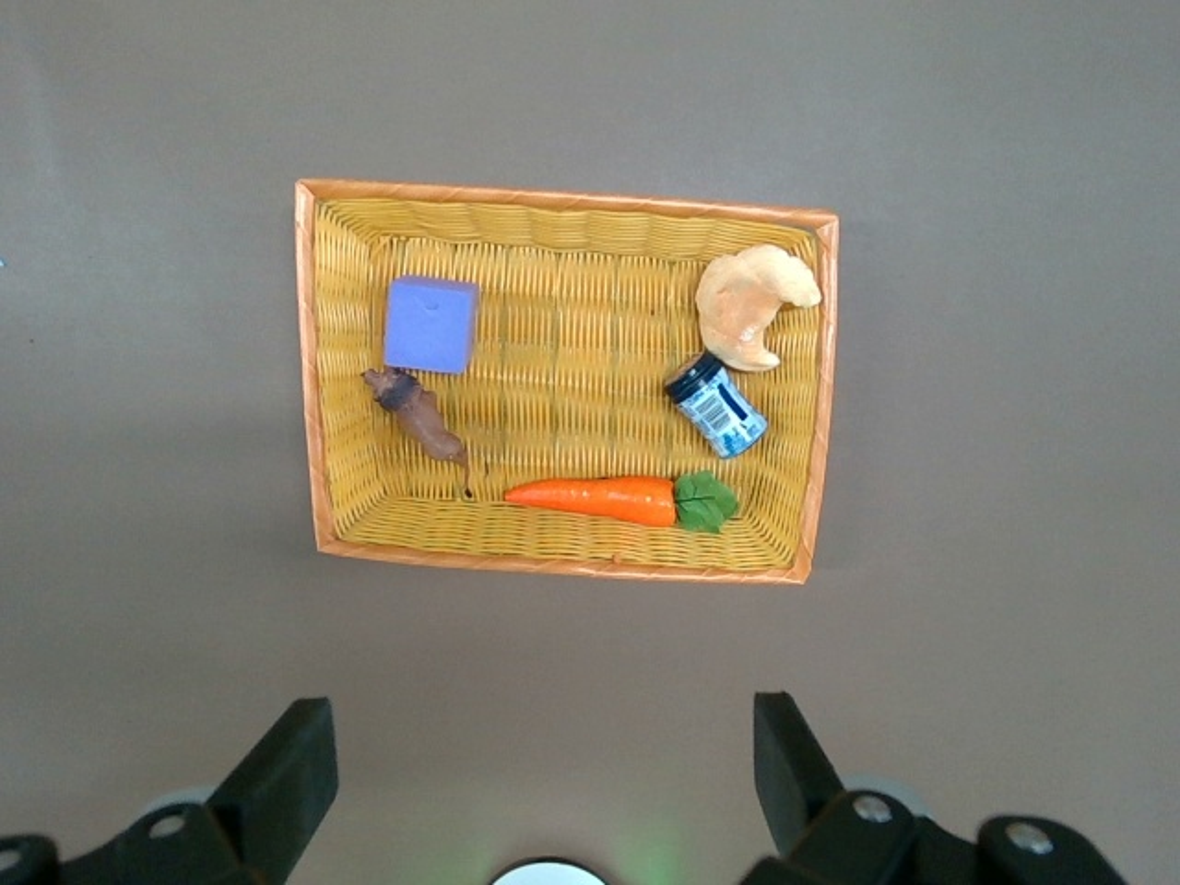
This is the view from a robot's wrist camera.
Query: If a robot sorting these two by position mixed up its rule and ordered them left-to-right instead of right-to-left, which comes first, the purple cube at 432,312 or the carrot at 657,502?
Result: the purple cube
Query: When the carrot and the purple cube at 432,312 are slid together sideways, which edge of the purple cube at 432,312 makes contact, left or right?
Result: right
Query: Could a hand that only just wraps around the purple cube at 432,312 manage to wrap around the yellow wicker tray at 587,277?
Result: no
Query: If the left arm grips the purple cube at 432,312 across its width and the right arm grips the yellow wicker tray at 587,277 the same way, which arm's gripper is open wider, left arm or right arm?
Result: right arm
